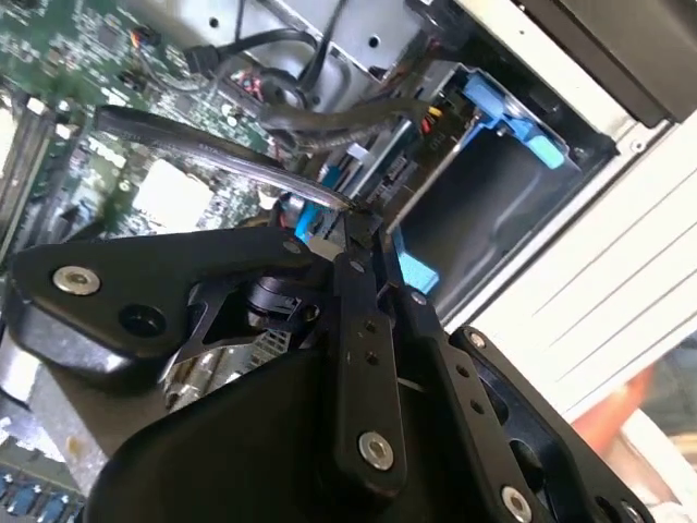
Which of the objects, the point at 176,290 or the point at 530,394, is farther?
the point at 530,394

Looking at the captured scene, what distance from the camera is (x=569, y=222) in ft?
0.561

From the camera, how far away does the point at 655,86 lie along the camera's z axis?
145 millimetres

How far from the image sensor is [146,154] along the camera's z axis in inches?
12.06

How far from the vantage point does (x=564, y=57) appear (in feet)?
0.469

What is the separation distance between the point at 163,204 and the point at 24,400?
0.266 meters

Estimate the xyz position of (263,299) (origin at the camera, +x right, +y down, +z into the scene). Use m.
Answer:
(-0.020, 0.009, 0.105)

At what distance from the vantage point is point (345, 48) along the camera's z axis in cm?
20.6

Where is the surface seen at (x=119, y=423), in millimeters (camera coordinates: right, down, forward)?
(-33, 24, 63)

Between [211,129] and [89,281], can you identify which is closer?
[89,281]

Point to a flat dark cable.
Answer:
[219,153]

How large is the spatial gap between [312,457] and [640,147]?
0.528 feet

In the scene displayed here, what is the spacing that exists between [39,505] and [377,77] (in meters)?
0.365

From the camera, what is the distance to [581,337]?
1.324 ft

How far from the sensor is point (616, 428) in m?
0.544

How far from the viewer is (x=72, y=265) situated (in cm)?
7.1

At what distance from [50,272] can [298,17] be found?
0.178 meters

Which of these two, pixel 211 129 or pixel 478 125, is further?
pixel 211 129
